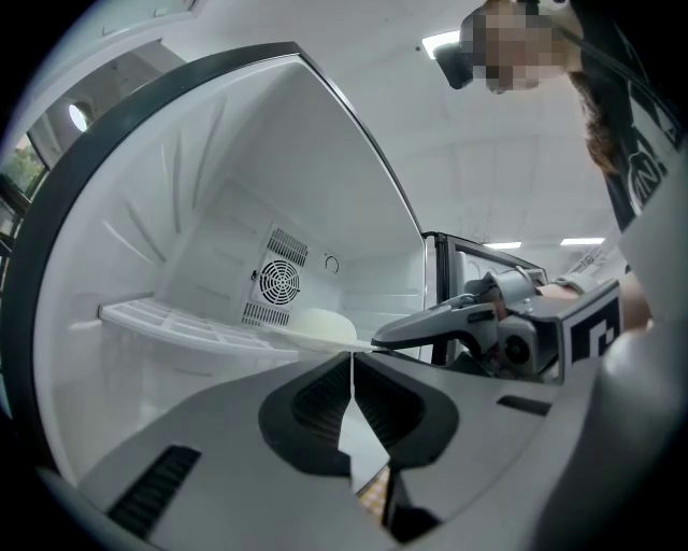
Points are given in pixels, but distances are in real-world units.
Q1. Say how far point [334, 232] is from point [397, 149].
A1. approximately 266.2 centimetres

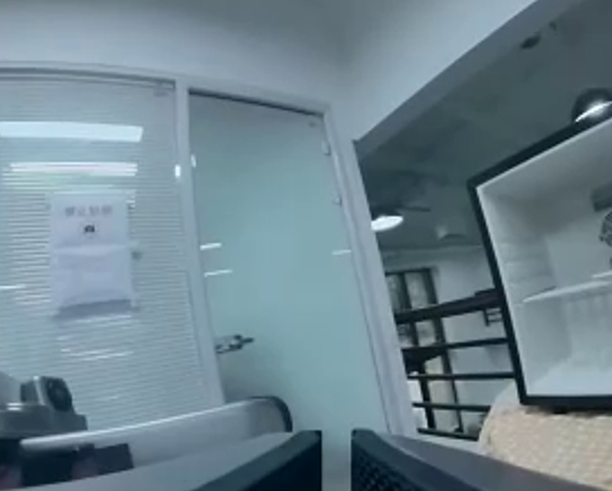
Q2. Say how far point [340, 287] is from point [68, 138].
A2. approximately 154.0 centimetres

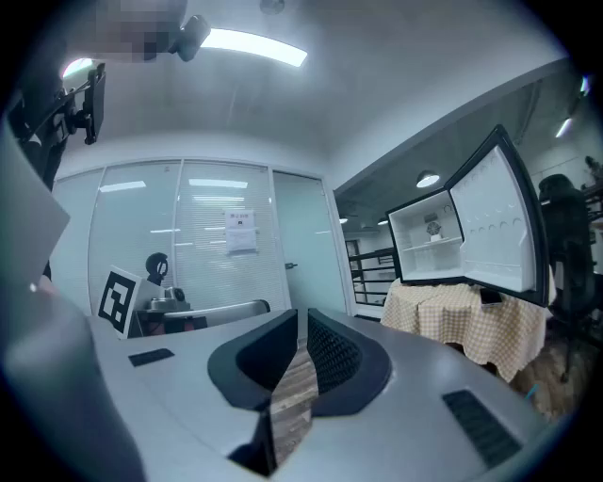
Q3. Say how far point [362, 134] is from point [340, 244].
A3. approximately 174.4 centimetres

